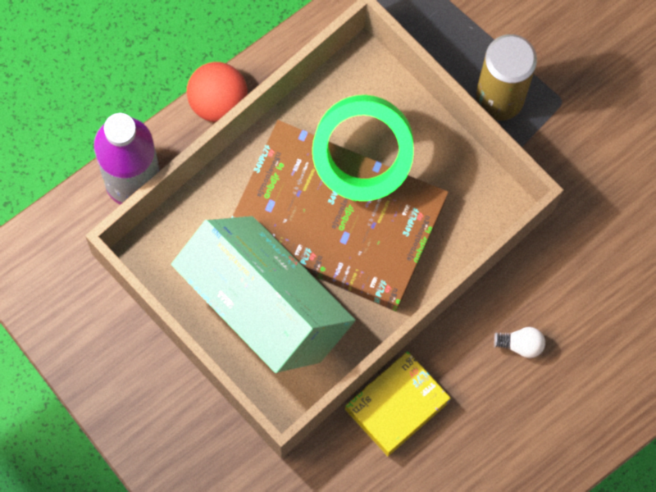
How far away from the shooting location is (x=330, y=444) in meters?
2.25

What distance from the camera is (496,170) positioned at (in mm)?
2323

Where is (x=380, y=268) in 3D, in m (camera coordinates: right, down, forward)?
(0.056, 0.024, 2.261)

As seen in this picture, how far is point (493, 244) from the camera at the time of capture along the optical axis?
87.68 inches

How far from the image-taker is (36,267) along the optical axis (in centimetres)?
229.1

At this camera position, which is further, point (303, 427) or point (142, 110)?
point (142, 110)

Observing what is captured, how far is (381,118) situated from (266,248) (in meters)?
0.18

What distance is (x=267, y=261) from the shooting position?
7.156 ft

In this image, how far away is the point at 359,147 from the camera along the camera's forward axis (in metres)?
2.33

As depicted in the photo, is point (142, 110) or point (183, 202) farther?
point (142, 110)

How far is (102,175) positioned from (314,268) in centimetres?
24.4

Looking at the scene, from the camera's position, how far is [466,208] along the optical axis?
7.584 ft

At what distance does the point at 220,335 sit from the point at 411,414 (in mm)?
219

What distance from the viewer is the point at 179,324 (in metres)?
2.27

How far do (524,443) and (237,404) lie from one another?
0.30 m

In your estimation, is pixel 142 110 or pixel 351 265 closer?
pixel 351 265

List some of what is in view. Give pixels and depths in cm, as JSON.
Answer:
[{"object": "bottle", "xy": [125, 156], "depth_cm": 216.8}, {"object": "box", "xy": [262, 293], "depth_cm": 214.1}]

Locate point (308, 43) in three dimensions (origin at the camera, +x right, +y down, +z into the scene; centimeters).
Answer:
(-2.0, -21.6, 228.1)
